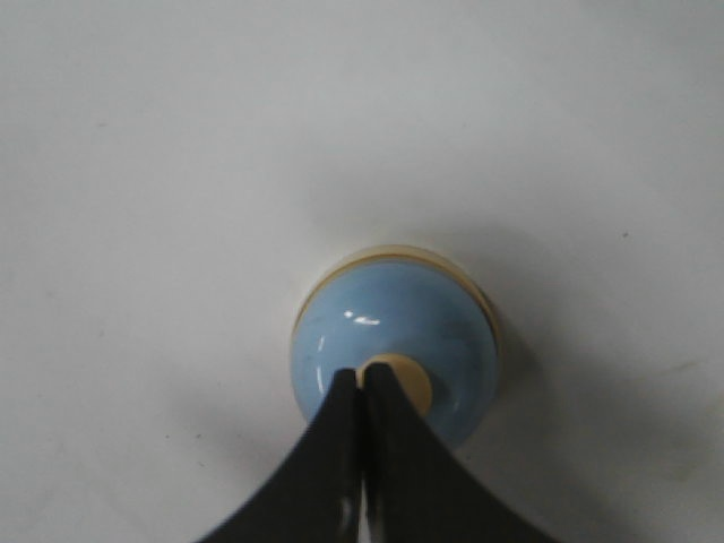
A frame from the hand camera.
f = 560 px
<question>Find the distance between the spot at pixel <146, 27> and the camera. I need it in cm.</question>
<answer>17.7 centimetres</answer>
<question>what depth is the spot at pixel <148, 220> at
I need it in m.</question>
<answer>0.182 metres</answer>
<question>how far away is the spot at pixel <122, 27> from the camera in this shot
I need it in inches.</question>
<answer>7.0 inches</answer>
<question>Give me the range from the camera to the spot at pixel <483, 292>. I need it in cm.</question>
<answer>17.6 centimetres</answer>
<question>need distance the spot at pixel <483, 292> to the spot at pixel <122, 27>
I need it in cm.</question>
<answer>14.1 centimetres</answer>
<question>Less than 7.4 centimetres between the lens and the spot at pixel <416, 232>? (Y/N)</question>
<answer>N</answer>
